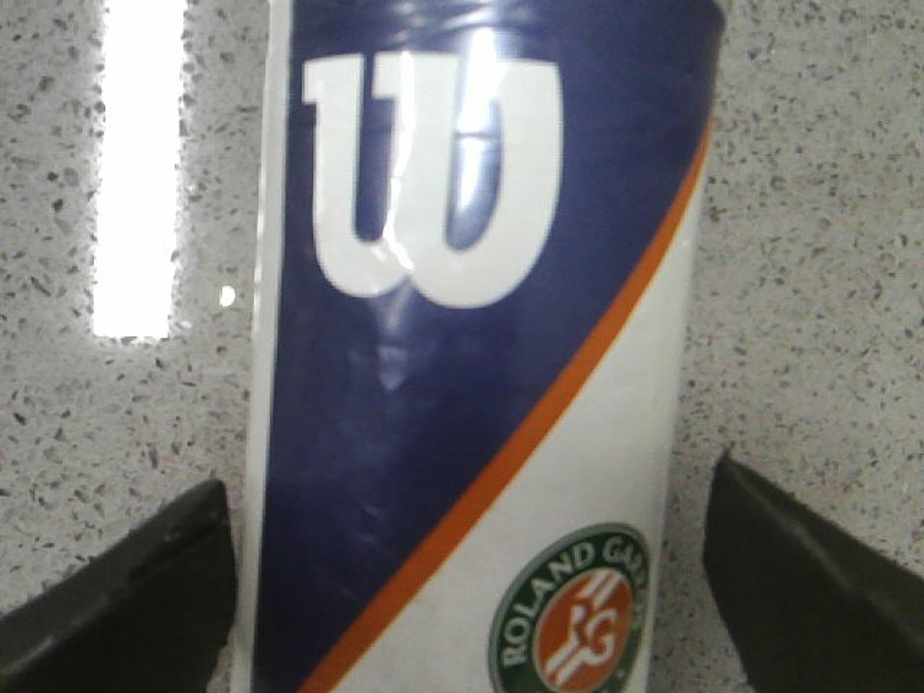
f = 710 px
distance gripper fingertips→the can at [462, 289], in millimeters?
51
